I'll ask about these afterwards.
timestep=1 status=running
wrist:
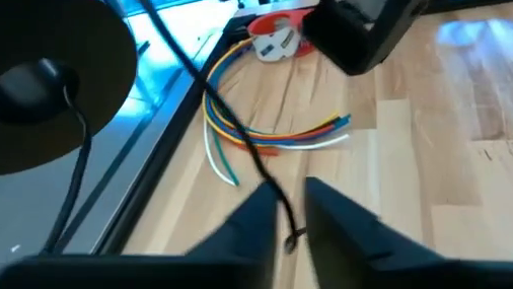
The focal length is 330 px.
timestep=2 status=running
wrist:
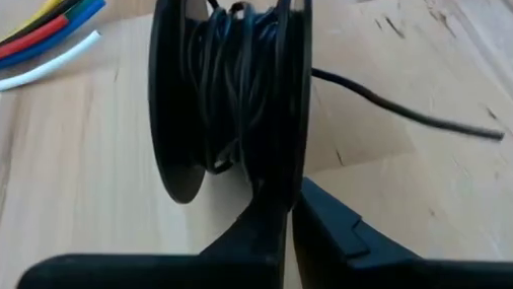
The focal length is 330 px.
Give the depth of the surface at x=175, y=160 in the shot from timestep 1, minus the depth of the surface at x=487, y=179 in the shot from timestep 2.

13.5 inches

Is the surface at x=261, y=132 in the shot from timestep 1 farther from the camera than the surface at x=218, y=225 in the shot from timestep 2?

yes

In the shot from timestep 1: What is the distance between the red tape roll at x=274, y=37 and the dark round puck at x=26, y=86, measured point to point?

19.1 inches

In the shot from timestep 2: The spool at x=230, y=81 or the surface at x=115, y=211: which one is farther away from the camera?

the surface at x=115, y=211

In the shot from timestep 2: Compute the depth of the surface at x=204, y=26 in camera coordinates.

3.6 inches

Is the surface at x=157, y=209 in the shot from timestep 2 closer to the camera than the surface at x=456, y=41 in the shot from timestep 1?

yes

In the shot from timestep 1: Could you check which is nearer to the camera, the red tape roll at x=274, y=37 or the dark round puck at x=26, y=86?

the dark round puck

